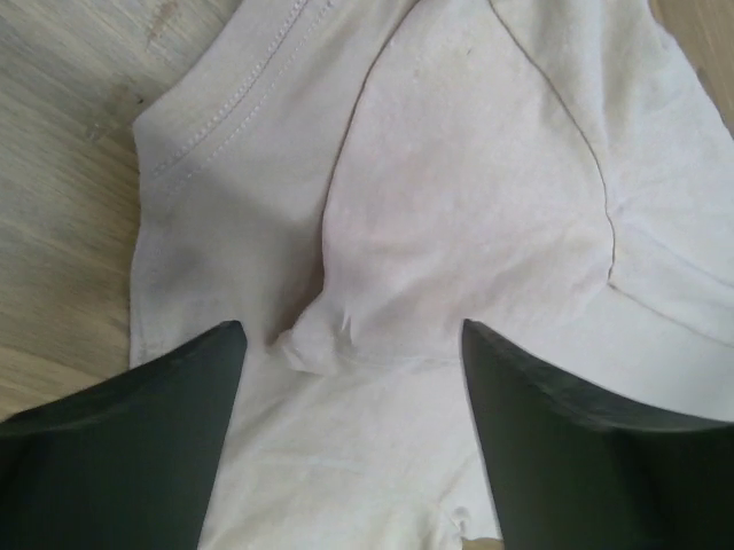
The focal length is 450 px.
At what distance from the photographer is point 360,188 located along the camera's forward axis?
192 mm

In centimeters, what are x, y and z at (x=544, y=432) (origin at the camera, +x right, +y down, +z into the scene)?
(3.2, 2.7, 8.1)

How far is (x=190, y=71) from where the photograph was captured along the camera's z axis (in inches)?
5.94

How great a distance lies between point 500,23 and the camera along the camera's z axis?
0.194 meters

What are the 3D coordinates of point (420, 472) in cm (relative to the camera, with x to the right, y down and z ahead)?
(3.0, 11.6, 27.0)

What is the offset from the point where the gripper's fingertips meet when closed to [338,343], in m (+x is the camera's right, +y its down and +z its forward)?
(-0.009, 0.013, 0.064)

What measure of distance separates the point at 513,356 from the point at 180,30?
0.475 feet

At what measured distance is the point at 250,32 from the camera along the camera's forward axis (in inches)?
6.08

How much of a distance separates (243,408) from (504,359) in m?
0.136

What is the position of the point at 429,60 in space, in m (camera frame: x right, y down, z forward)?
(0.025, -0.092, 0.186)

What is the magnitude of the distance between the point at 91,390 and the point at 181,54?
0.114 m

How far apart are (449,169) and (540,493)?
0.155 m

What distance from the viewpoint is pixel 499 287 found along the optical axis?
247mm

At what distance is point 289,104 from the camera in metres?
0.168

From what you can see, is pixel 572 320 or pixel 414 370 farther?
pixel 572 320

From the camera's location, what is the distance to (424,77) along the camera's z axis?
0.188m

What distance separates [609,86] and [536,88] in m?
0.051

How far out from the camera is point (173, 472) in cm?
9.6

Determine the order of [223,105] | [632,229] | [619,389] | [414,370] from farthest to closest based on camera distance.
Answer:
[619,389] > [632,229] > [414,370] > [223,105]

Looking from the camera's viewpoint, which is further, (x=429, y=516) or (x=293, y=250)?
(x=429, y=516)

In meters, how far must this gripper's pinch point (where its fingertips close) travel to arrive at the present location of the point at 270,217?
0.062

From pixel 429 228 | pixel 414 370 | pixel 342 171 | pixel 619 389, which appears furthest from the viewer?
pixel 619 389

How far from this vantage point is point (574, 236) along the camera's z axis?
0.853ft

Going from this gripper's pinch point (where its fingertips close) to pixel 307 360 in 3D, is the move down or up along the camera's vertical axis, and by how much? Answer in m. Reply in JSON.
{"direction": "down", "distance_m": 0.020}

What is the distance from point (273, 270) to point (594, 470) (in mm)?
147

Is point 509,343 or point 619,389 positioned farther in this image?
point 619,389

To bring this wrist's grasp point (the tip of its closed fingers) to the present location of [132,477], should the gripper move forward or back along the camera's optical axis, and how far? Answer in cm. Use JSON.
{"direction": "back", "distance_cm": 6.9}
